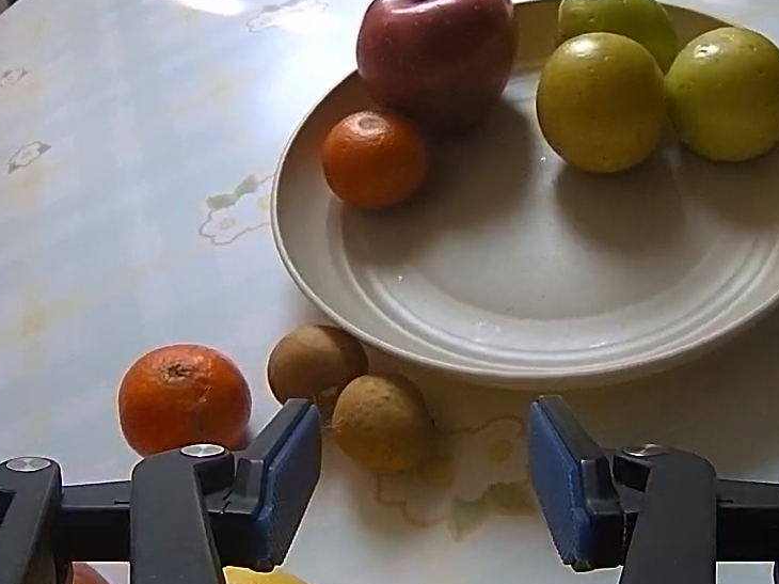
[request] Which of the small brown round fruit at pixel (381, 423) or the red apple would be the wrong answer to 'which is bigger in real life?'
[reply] the small brown round fruit
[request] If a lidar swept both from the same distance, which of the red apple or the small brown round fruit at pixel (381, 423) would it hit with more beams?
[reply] the red apple
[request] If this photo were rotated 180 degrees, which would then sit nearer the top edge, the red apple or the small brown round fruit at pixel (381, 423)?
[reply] the small brown round fruit
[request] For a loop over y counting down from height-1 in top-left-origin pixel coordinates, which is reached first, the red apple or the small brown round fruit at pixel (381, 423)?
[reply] the small brown round fruit
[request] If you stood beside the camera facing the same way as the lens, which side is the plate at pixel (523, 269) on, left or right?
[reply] right
